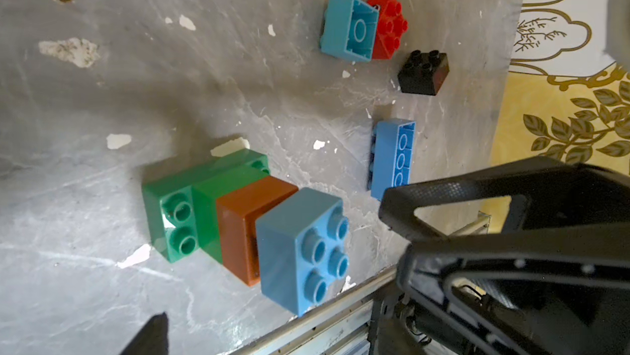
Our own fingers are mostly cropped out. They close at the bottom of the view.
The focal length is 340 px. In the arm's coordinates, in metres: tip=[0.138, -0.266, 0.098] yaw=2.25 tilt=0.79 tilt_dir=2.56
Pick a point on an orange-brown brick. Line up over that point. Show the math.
Orange-brown brick: pixel (240, 207)
Going straight down, the gripper lands at: (135, 224)
Gap right in the picture: about 0.023 m
Gap up in the picture: about 0.016 m
Picture right, in the arm's axes = (cos(yaw), sin(yaw)) = (cos(2.25), sin(2.25)) = (-0.628, 0.778)
Picture up, in the arm's axes = (-sin(yaw), cos(yaw)) = (-0.778, -0.628)
Move = gap right * picture right + gap up * picture up = 0.023 * (-0.628, 0.778) + 0.016 * (-0.778, -0.628) = (-0.027, 0.008) m
New position = tip + move = (0.138, -0.266) + (-0.027, 0.008) = (0.111, -0.258) m
Length of the move = sqrt((-0.027)^2 + 0.008^2) = 0.028 m
Lined up to begin with (within 0.02 m)? 0.028 >= 0.02, so no
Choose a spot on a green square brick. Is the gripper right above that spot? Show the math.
Green square brick: pixel (166, 194)
Going straight down, the gripper lands at: (135, 224)
Gap right in the picture: about 0.008 m
Gap up in the picture: about 0.017 m
Picture right, in the arm's axes = (cos(yaw), sin(yaw)) = (cos(2.25), sin(2.25)) = (-0.628, 0.778)
Picture up, in the arm's axes = (-sin(yaw), cos(yaw)) = (-0.778, -0.628)
Move = gap right * picture right + gap up * picture up = 0.008 * (-0.628, 0.778) + 0.017 * (-0.778, -0.628) = (-0.018, -0.004) m
New position = tip + move = (0.138, -0.266) + (-0.018, -0.004) = (0.120, -0.270) m
Length of the move = sqrt((-0.018)^2 + (-0.004)^2) = 0.018 m
Lined up (within 0.02 m)? 0.018 < 0.02, so yes
